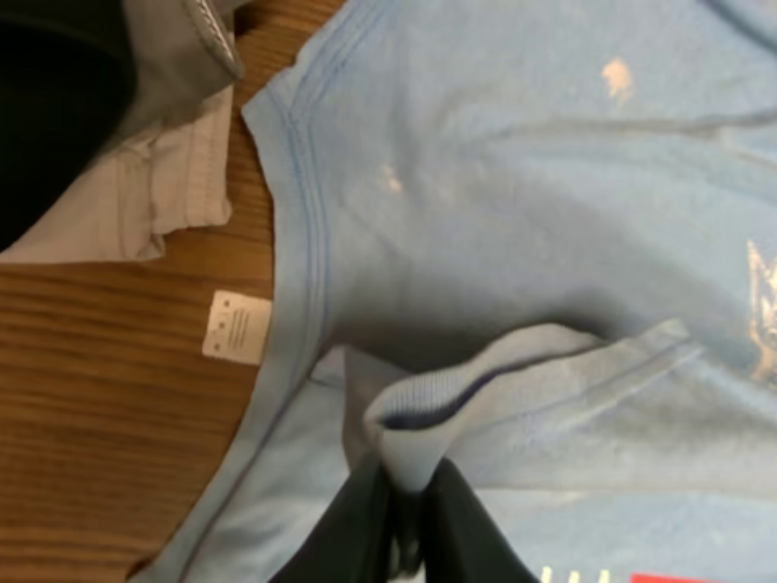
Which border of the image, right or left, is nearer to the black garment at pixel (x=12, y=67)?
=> left
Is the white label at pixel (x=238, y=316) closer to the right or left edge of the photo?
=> left
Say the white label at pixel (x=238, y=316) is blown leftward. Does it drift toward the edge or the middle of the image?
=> the edge
